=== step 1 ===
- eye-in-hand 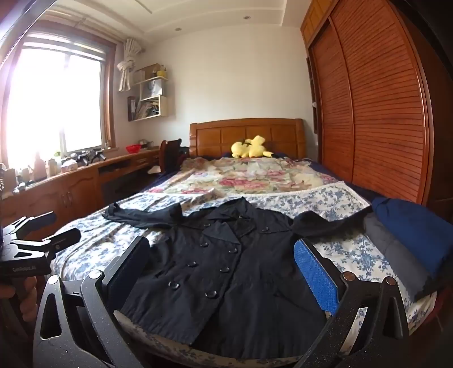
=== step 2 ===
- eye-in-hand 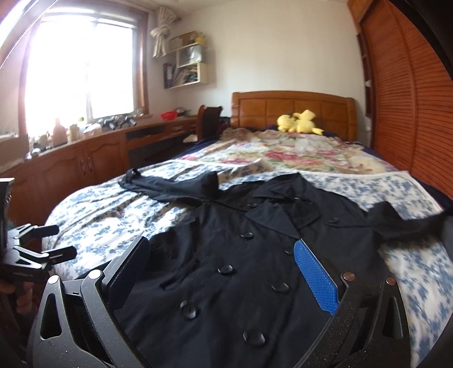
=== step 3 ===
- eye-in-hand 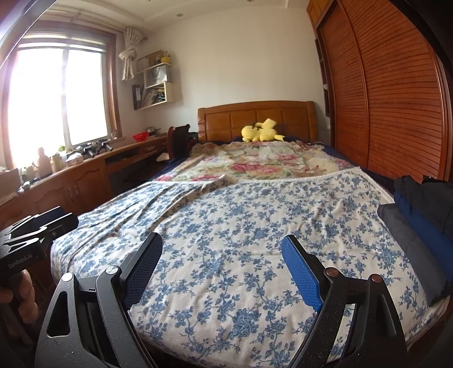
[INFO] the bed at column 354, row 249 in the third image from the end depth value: 1.3 feet.
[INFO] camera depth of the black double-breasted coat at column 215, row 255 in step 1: 1.6 feet.
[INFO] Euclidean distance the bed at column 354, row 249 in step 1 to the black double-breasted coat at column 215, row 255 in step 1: 1.4 feet.
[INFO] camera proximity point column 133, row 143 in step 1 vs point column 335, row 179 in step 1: Point column 335, row 179 in step 1.
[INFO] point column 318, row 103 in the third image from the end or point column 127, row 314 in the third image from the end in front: Point column 127, row 314 in the third image from the end.
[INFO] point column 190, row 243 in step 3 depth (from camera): 1.6 feet.
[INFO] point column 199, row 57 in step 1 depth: 6.3 feet.
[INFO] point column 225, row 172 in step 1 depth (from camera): 5.3 feet.
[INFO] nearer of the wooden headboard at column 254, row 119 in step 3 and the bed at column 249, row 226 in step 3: The bed.
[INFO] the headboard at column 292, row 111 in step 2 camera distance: 5.4 feet.
